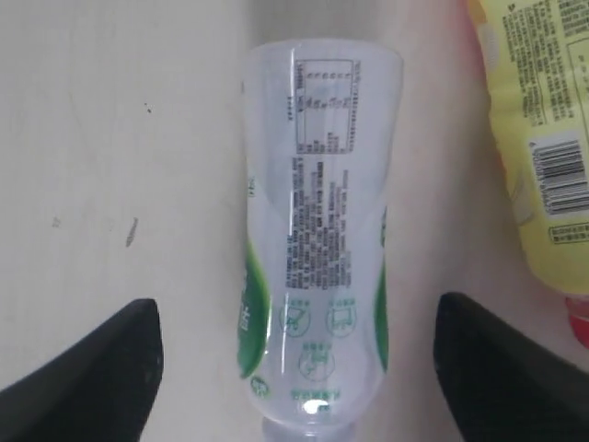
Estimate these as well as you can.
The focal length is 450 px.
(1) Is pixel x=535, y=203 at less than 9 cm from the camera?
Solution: no
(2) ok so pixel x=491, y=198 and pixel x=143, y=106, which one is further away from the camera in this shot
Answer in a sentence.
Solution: In terms of distance to the camera, between pixel x=491, y=198 and pixel x=143, y=106 the larger belongs to pixel x=491, y=198.
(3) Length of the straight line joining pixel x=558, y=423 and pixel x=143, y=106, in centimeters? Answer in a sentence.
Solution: The Euclidean distance from pixel x=558, y=423 to pixel x=143, y=106 measures 19.1 cm.
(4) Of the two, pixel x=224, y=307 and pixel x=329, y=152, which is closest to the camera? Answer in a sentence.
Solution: Comparing pixel x=224, y=307 and pixel x=329, y=152, the smaller distance from the camera belongs to pixel x=329, y=152.
